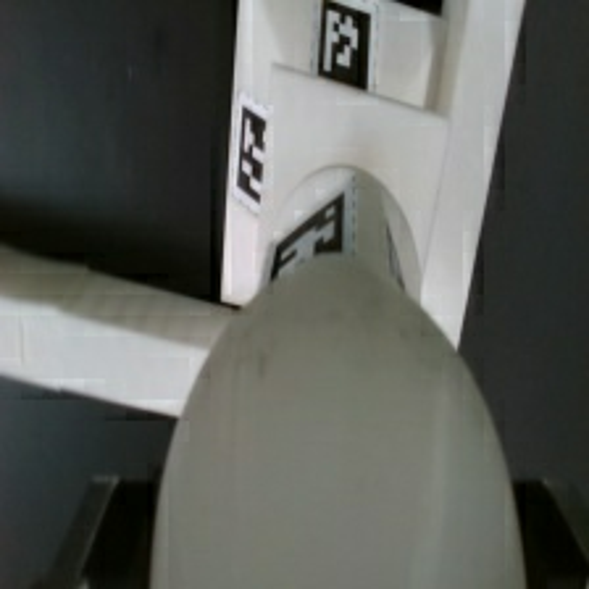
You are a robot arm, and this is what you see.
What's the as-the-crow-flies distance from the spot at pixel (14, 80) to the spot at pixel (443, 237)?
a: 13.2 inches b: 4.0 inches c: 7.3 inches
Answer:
c
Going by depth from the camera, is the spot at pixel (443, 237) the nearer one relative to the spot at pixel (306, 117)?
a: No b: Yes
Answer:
a
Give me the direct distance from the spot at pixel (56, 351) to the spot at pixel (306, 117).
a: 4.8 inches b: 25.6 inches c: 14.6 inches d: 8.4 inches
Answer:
a
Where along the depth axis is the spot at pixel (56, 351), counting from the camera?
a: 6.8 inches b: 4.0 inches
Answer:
a
